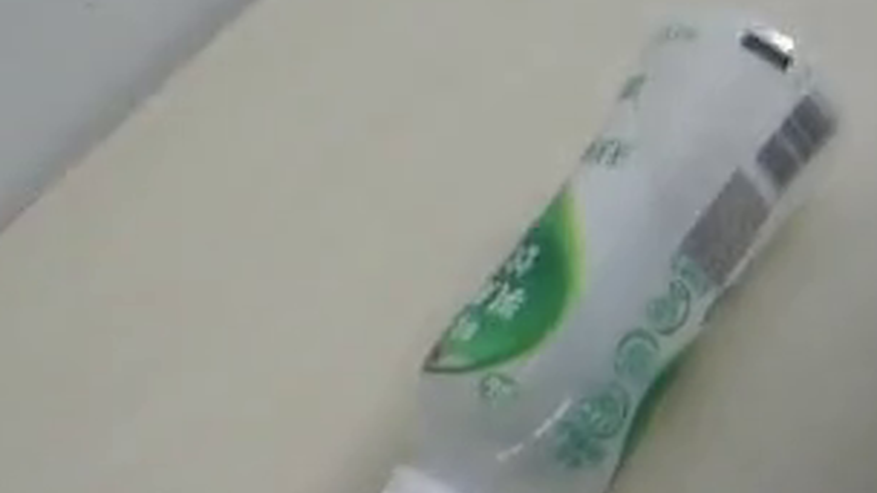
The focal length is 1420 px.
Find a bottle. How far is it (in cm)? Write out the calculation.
Position in the image: (549, 373)
Edges: (519, 242), (683, 351)
Span in the image = sqrt((683 - 519)^2 + (351 - 242)^2) = 197 px
Physical span: about 5.4 cm
Depth = focal length * physical span / span in the image = 1420 * 5.4 / 197 = 38.9 cm
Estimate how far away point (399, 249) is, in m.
0.496
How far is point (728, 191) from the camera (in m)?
0.389
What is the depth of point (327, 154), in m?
0.529
